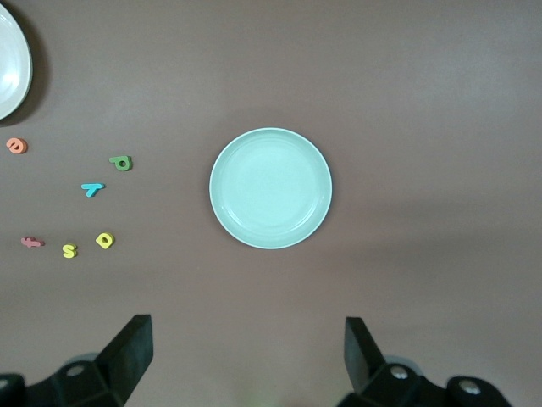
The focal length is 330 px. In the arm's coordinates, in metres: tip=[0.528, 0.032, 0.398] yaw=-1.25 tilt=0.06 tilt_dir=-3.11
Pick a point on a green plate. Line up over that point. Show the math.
Green plate: pixel (269, 189)
Where the gripper would land: (268, 199)
Error right in the picture: about 0.002 m
Error up in the picture: about 0.016 m
Picture right, in the arm's axes = (cos(yaw), sin(yaw)) = (cos(-1.25), sin(-1.25)) = (0.315, -0.949)
Picture up, in the arm's axes = (-sin(yaw), cos(yaw)) = (0.949, 0.315)
Move = error right * picture right + error up * picture up = 0.002 * (0.315, -0.949) + 0.016 * (0.949, 0.315) = (0.016, 0.003) m
New position = tip + move = (0.528, 0.032) + (0.016, 0.003) = (0.544, 0.035) m
Distance to move = sqrt(0.016^2 + 0.003^2) = 0.016 m
Already lined up (within 0.02 m)? 0.016 < 0.02, so yes
